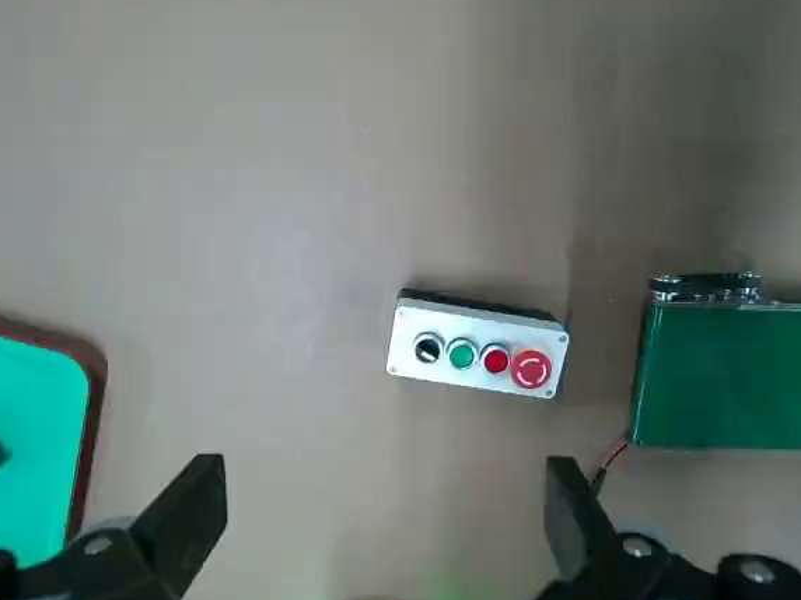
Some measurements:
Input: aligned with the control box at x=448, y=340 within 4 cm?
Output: no
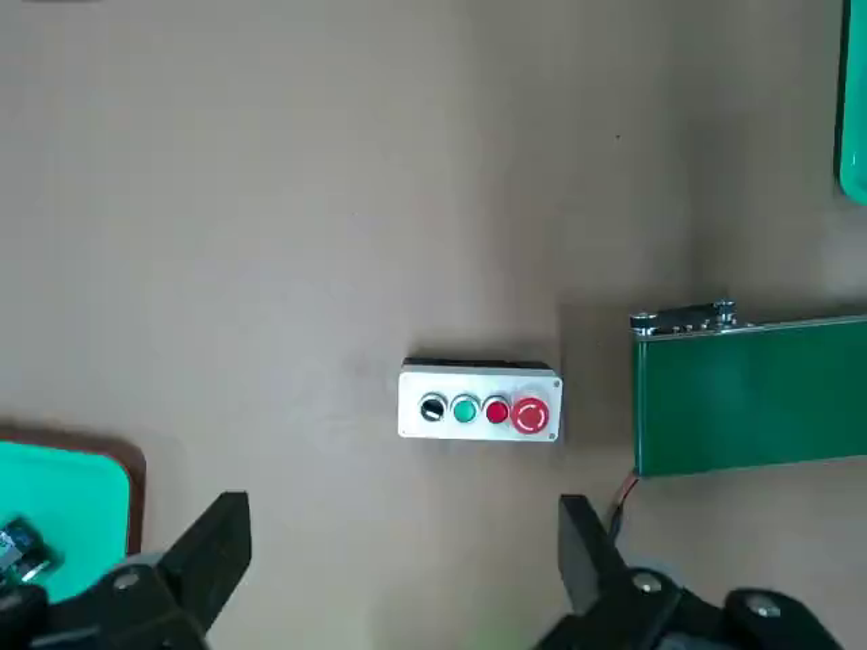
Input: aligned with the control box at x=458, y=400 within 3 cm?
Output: no
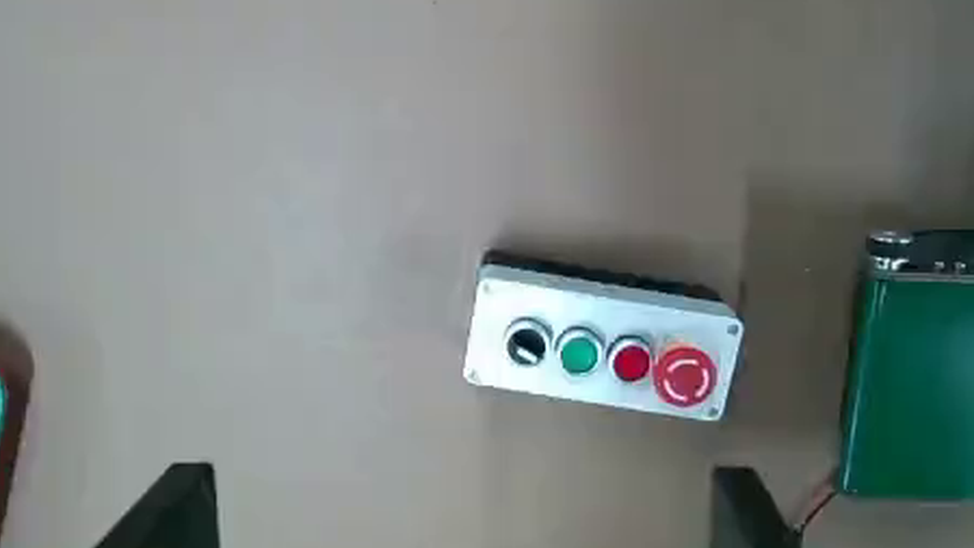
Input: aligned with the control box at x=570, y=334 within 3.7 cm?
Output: no
